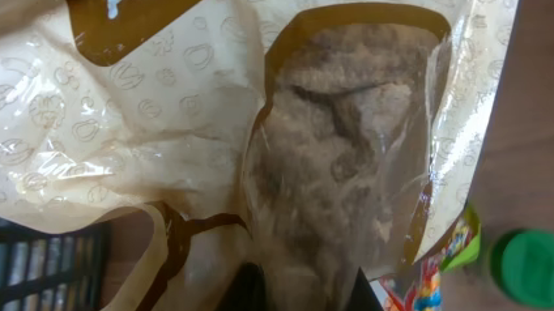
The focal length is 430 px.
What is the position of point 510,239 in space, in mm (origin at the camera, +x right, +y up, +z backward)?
(207, -75, -372)

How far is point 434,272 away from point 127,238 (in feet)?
1.017

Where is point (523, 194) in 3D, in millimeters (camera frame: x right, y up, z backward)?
(265, -41, -448)

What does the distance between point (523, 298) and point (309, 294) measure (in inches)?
14.14

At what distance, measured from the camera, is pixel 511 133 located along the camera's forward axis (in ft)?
1.504

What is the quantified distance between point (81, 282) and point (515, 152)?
453mm

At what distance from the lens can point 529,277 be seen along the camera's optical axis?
0.360 m

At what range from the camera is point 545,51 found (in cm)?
47.0

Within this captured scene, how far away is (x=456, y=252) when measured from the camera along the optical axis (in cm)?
36.9

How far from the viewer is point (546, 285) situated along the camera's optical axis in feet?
1.172

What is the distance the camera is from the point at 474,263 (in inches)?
17.35

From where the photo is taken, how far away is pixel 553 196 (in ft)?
1.463

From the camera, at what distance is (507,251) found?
366mm

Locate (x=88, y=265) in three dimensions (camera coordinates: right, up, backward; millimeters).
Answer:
(-170, -99, -391)

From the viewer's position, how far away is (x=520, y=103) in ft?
1.518
